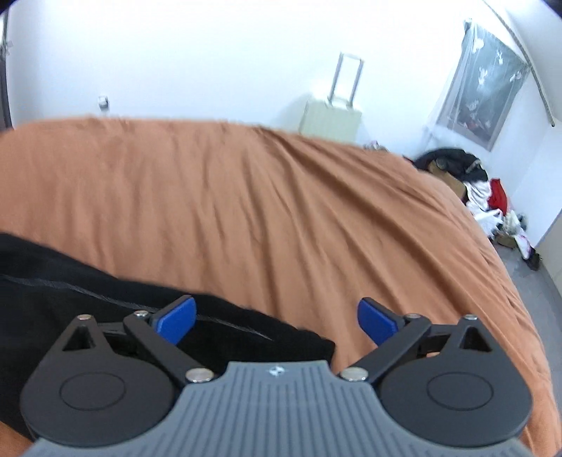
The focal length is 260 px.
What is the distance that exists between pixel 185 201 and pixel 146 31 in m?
1.747

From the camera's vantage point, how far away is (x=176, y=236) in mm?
392

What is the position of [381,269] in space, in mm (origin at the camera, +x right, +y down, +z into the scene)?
(171, 56, 398)

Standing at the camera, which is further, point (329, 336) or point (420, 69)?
point (420, 69)

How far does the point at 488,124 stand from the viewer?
1704 millimetres

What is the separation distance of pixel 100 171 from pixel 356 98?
1763mm

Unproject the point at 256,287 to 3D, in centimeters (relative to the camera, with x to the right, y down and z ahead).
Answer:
(-2.7, 7.2, 35.5)

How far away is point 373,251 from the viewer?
1.411 feet

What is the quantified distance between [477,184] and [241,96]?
204.8 cm

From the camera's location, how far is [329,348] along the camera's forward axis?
28.6 cm

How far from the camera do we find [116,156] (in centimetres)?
52.3

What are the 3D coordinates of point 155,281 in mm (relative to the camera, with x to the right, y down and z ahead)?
(-166, 63, 331)

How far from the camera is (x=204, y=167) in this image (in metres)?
0.550

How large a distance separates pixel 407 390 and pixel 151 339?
0.076 metres

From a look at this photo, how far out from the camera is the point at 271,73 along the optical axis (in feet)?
5.126

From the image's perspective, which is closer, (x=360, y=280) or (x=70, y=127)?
(x=360, y=280)

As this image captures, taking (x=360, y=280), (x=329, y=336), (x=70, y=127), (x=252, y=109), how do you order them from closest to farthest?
(x=329, y=336)
(x=360, y=280)
(x=70, y=127)
(x=252, y=109)

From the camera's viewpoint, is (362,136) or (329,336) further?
(362,136)

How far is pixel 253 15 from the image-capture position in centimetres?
126.1

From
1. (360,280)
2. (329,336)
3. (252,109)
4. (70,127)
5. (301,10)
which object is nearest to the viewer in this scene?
(329,336)

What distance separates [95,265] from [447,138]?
2.508 meters

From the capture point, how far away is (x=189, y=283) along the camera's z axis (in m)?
0.341

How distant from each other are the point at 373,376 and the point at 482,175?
2.504m
